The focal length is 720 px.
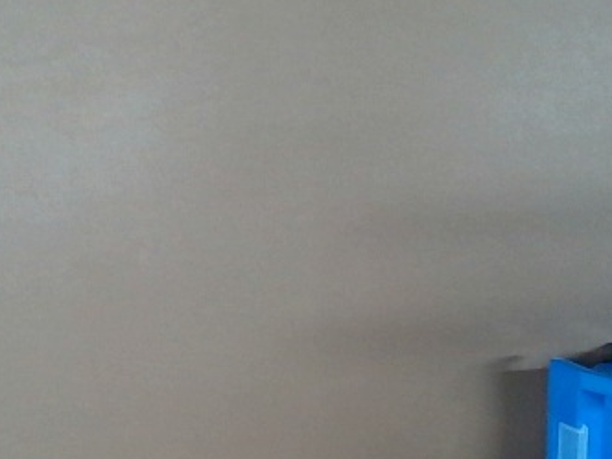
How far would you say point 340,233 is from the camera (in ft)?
1.97

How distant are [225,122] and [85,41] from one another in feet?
0.42

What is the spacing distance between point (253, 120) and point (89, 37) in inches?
5.74

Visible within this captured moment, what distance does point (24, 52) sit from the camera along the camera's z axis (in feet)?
1.88

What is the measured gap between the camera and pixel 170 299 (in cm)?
59.5

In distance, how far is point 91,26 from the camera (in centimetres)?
57.5

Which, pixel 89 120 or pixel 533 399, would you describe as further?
pixel 533 399

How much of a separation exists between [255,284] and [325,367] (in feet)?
0.31

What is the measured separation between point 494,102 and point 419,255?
0.14 m

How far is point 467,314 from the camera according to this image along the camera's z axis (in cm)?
61.3

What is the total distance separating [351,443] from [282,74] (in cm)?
31.6

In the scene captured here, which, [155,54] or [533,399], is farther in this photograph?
[533,399]

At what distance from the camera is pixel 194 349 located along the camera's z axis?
1.964 feet

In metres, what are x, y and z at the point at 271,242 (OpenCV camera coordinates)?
(-0.029, 0.012, 0.597)

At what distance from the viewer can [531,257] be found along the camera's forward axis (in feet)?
2.01

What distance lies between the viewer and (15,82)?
0.57 metres

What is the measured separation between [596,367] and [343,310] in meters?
0.22

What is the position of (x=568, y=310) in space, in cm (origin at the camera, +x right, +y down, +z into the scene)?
(22.1, 7.0, 61.8)

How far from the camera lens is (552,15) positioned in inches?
23.62

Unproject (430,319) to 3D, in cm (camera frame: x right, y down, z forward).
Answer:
(10.4, 7.7, 61.1)

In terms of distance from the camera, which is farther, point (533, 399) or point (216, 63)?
point (533, 399)
